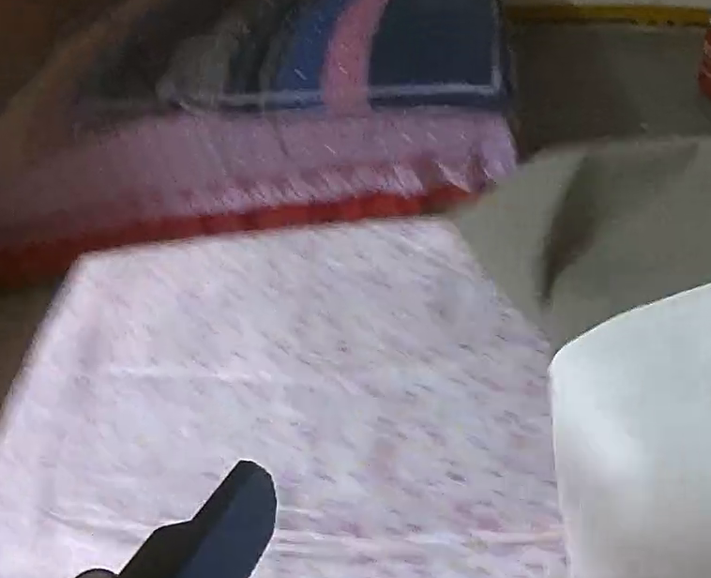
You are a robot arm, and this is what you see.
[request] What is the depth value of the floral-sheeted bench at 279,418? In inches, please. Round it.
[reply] 10 inches.
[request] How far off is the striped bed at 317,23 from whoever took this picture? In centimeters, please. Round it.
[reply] 111 centimeters.
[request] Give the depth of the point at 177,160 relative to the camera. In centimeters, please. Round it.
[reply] 119 centimeters.
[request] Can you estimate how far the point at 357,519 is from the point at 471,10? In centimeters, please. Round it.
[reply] 107 centimeters.
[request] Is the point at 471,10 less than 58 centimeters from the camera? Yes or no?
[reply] No.
